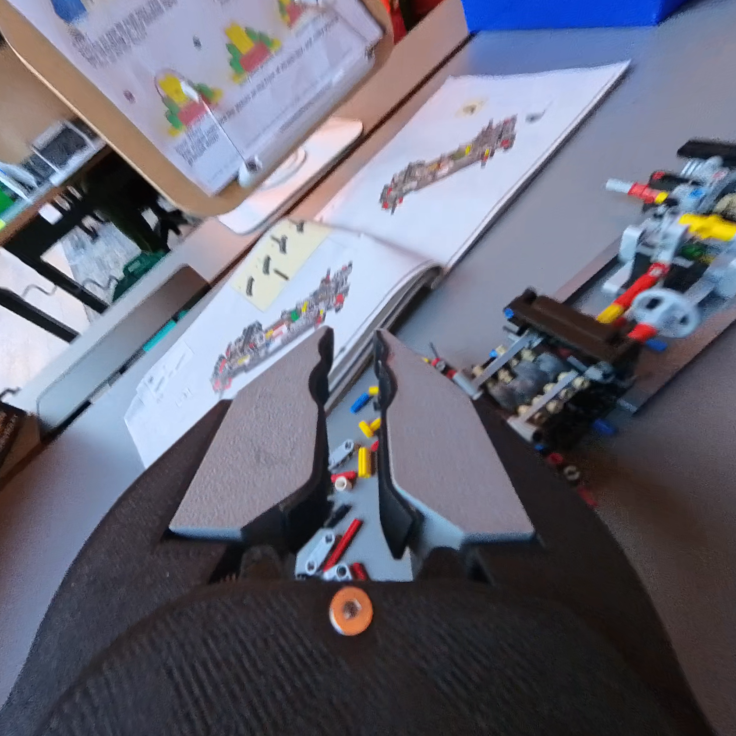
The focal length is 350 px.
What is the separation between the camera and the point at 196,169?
33.7 centimetres

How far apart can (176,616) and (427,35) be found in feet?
2.522

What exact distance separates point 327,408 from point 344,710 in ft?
0.669

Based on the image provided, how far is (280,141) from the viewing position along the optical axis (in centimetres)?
35.4

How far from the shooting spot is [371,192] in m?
0.369

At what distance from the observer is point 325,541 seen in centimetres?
19.2

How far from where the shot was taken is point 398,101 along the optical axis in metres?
0.472

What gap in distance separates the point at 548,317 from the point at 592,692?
14.5cm

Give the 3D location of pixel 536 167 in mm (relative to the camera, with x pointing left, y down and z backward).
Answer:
(-133, -161, -286)

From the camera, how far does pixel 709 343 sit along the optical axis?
6.80 inches

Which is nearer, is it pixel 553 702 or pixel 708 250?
pixel 553 702

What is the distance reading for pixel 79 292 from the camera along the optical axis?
1546 millimetres

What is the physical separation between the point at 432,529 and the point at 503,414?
0.397 ft

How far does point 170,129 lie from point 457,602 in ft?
1.410

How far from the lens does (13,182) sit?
3.951 ft

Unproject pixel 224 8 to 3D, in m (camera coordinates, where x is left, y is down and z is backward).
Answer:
(0.141, -0.353, -0.336)

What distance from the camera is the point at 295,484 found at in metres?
0.072

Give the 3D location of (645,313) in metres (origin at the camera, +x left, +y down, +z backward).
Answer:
(-0.116, -0.023, -0.152)

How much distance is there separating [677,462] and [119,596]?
20.2 cm

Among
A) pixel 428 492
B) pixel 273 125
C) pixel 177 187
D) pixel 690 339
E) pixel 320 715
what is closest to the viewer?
pixel 320 715

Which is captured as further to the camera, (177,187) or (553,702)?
(177,187)

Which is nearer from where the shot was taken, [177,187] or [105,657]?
[105,657]

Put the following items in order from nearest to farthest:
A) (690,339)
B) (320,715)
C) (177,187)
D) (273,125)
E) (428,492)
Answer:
(320,715)
(428,492)
(690,339)
(177,187)
(273,125)
